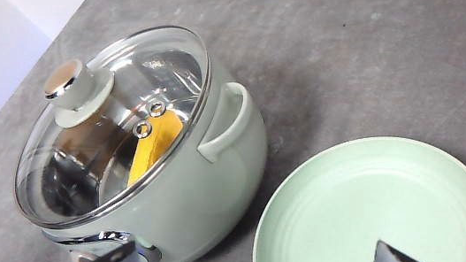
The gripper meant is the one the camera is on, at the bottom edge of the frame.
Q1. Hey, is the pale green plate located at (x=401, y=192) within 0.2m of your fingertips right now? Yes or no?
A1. No.

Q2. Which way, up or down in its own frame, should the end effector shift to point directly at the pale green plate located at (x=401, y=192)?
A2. Down.

